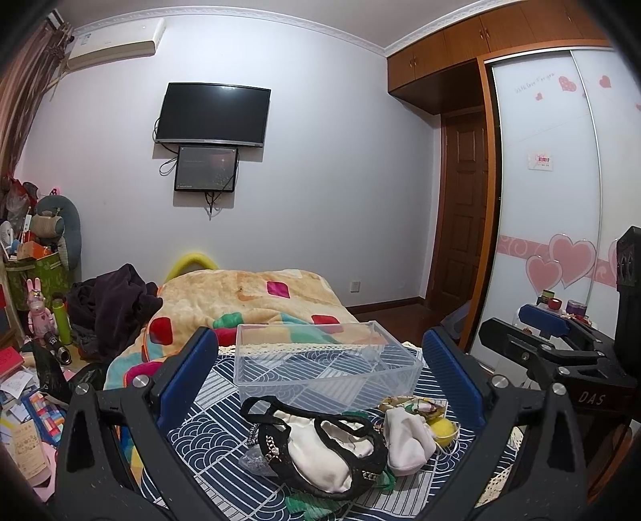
**between pixel [324, 376] and pixel [373, 59] which is further from camera**
Pixel [373, 59].

**The yellow ball @ [443, 430] from pixel [452, 265], distance?**
84.7 inches.

**Looking at this photo, would you say pixel [316, 350] is nearer to the camera than pixel [240, 224]?**
Yes.

**Give me the range from the camera to the blue-and-white patterned cloth @ [208, 433].**
8.7 inches.

**Where in the image can you see the patchwork blanket?**
[256, 299]

